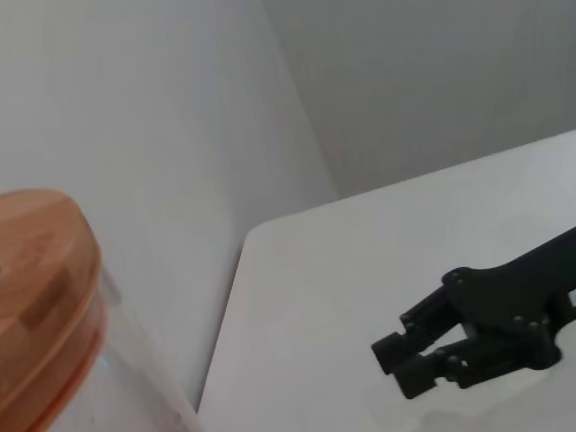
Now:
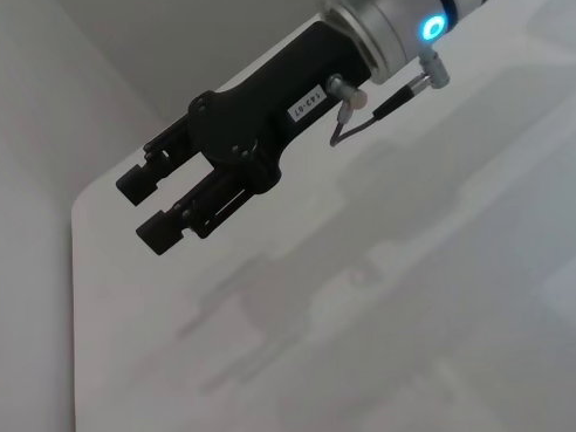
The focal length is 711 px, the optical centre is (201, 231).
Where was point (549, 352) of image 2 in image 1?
out of view
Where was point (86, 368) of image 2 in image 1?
[223, 366]
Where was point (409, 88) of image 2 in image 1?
out of view
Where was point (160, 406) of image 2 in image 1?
[278, 417]
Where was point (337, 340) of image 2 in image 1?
[451, 418]
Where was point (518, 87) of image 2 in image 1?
out of view
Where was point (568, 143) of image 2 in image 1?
out of view
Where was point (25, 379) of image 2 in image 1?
[175, 354]
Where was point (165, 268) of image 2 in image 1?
[316, 311]
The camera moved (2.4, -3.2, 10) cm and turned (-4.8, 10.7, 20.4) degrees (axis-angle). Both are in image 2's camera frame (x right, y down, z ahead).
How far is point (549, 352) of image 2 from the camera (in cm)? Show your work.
Same point in image 1: out of view, so can't triangulate
Depth ≈ 37.0 cm
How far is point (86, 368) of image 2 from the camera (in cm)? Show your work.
Same point in image 1: (223, 366)
Lens distortion: small
With the camera's turn undone = (223, 366) rotated by (4.8, -10.7, -20.4) degrees = (128, 314)
Disparity in y = 314 − 368 = -54 px
Pixels from centre = 314 − 231 = 83 px
Depth = (focal length × move down − pixels from centre × move ahead) / disparity = (711 × (-3.2) − 83 × 10) / (-54) = (-2275.2 − 830) / (-54) = -3105.2 / (-54) = 57.5 cm
